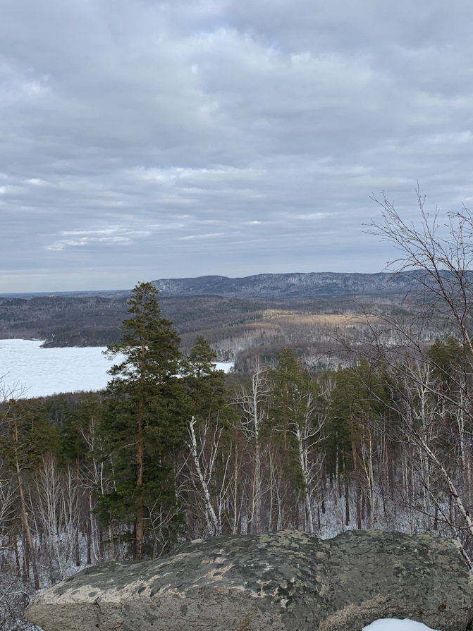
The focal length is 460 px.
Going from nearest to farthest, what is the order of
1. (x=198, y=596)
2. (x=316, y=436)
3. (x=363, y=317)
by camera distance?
(x=198, y=596) < (x=363, y=317) < (x=316, y=436)

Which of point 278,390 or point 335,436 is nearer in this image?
point 278,390

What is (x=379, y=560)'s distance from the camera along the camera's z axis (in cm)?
526

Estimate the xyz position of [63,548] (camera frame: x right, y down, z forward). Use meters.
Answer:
(-12.33, 16.65, 33.69)

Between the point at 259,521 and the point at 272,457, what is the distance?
440 centimetres

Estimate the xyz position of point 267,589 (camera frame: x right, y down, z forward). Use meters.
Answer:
(0.32, 2.81, 4.76)

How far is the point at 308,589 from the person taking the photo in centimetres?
481

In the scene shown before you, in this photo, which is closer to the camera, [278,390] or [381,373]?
[381,373]

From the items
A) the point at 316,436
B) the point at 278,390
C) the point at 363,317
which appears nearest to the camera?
the point at 363,317

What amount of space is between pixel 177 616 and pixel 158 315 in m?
11.8

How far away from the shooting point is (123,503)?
1510 centimetres

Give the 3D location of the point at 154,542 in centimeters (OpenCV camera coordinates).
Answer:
(-299, 839, 1728)

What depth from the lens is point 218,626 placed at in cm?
474

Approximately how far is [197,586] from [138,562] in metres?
1.54

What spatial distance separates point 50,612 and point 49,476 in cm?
2550

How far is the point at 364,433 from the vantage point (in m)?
27.5

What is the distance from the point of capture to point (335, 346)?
6732mm

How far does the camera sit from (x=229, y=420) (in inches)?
848

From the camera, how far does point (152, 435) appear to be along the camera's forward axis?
14703 millimetres

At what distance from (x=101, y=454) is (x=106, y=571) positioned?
2186cm

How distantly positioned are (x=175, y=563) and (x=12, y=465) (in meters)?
21.3

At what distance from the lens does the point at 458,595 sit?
485 cm

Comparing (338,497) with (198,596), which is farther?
(338,497)
